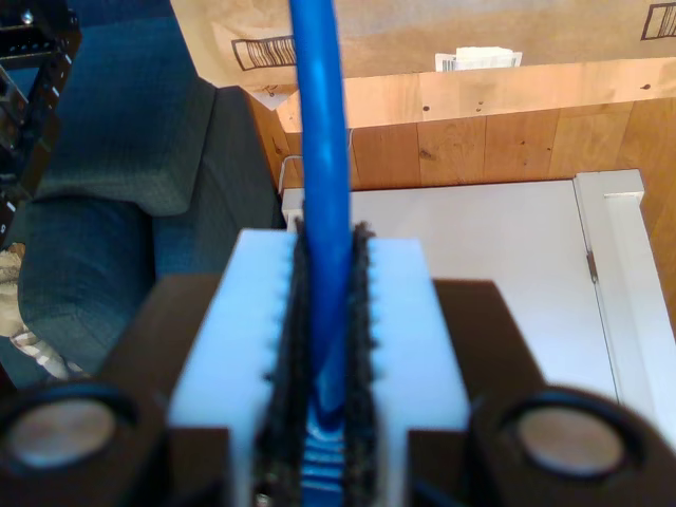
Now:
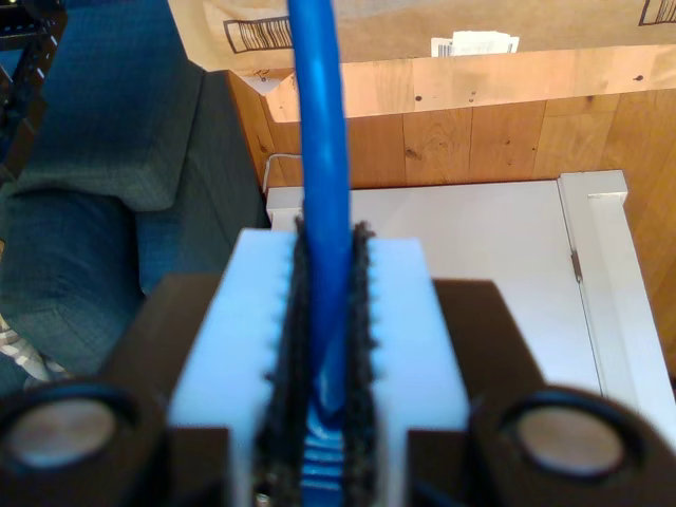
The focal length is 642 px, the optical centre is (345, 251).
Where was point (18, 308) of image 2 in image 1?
[38, 313]
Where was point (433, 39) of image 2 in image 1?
[437, 55]
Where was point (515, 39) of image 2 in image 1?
[518, 54]
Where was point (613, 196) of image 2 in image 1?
[629, 196]
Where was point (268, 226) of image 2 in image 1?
[283, 227]
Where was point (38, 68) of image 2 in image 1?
[53, 86]
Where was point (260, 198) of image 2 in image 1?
[275, 199]
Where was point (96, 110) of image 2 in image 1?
[113, 117]
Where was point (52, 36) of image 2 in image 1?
[66, 55]
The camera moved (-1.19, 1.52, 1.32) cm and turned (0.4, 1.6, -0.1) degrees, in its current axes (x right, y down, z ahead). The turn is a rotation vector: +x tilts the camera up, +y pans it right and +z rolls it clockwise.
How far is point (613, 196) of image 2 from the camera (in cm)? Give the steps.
Same point in image 1: (629, 196)
Lens distortion: small
Corrected for the turn = (629, 196) rotated by (-0.4, -1.6, 0.1) degrees = (608, 202)
Parallax in y = 202 - 196 = 6 px, too small to triangulate
Depth by eye ~ 205.2 cm
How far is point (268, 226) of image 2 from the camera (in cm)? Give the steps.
Same point in image 1: (283, 227)
Lens distortion: small
Corrected for the turn = (283, 227) rotated by (-0.4, -1.6, 0.1) degrees = (265, 231)
Parallax in y = 231 - 226 = 5 px, too small to triangulate
Depth by eye ~ 222.0 cm
